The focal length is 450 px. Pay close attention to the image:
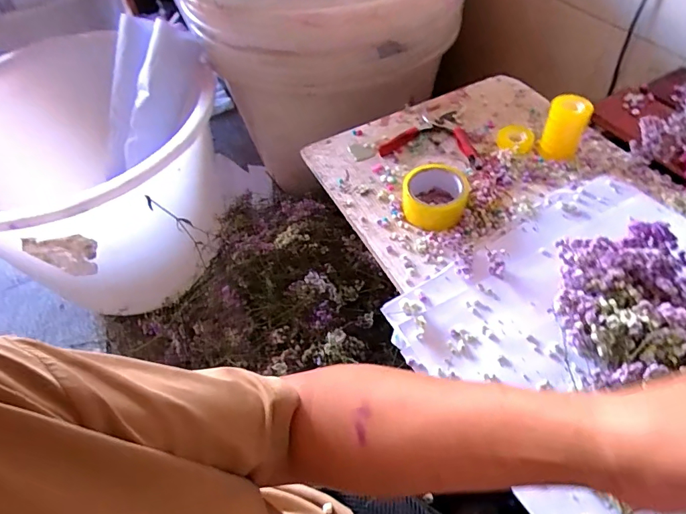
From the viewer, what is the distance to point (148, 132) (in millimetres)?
1193

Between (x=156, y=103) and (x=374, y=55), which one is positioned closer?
(x=374, y=55)

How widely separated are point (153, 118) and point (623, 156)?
41.82 inches

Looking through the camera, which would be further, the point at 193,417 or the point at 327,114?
the point at 327,114

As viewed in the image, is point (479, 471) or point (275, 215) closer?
point (479, 471)

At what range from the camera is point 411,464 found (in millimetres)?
297

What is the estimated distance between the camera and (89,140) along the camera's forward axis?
55.38 inches

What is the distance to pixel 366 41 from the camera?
990mm

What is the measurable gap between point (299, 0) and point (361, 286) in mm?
602

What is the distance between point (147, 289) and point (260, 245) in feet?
1.241

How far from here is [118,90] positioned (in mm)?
1337

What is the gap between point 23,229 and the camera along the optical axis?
0.900 metres

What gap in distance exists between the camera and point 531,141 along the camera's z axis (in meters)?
0.790

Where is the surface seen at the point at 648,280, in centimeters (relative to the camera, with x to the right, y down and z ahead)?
(36.1, 2.7, 53.6)

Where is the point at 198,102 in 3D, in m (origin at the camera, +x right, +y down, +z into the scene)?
(-0.362, -0.388, 1.134)

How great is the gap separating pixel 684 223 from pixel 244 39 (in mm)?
908

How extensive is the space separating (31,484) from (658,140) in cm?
90.5

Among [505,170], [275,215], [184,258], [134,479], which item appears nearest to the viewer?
[134,479]

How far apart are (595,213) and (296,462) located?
1.905 ft

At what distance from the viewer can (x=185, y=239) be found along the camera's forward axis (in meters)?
1.069

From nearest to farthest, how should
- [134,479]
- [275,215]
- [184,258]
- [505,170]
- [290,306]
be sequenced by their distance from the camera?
[134,479]
[505,170]
[290,306]
[184,258]
[275,215]

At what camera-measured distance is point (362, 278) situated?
3.293 feet

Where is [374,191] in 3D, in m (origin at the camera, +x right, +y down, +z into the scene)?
(0.053, -0.110, 0.759)
